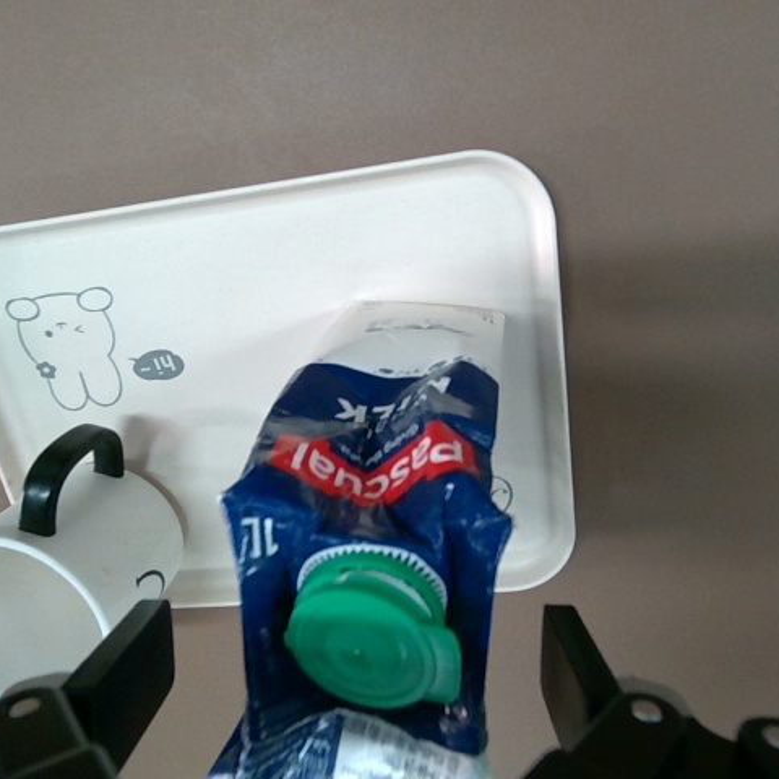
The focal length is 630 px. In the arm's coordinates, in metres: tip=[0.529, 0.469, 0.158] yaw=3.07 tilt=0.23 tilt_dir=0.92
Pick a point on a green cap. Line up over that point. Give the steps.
Green cap: at (370, 638)
Spot straight below the gripper: (363, 620)
Offset right in the image ~ 0.009 m
Offset up in the image ~ 0.027 m (measured parallel to the ground, though from here the point appears below the landing spot)
Image right, in the arm's axes = (cos(yaw), sin(yaw)) = (cos(3.07), sin(3.07)) = (-0.997, 0.072)
Image up, in the arm's axes = (-sin(yaw), cos(yaw)) = (-0.072, -0.997)
Move = offset right * image right + offset up * image up = 0.009 * (-0.997, 0.072) + 0.027 * (-0.072, -0.997) = (-0.011, -0.026) m
Target = tip + move = (0.529, 0.469) + (-0.011, -0.026) = (0.518, 0.443) m
Length of the move = sqrt((-0.011)**2 + (-0.026)**2) = 0.028 m
Already lined up (within 0.02 m)? 0.028 >= 0.02, so no
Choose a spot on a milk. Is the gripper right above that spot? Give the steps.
Milk: at (370, 471)
Spot straight below the gripper: (363, 620)
Offset right in the image ~ 0.003 m
Offset up in the image ~ 0.042 m
Image right, in the arm's axes = (cos(yaw), sin(yaw)) = (cos(3.07), sin(3.07)) = (-0.997, 0.072)
Image up, in the arm's axes = (-sin(yaw), cos(yaw)) = (-0.072, -0.997)
Move = offset right * image right + offset up * image up = 0.003 * (-0.997, 0.072) + 0.042 * (-0.072, -0.997) = (-0.006, -0.042) m
Target = tip + move = (0.529, 0.469) + (-0.006, -0.042) = (0.523, 0.427) m
Length of the move = sqrt((-0.006)**2 + (-0.042)**2) = 0.042 m
Lined up (within 0.02 m)? 0.042 >= 0.02, so no
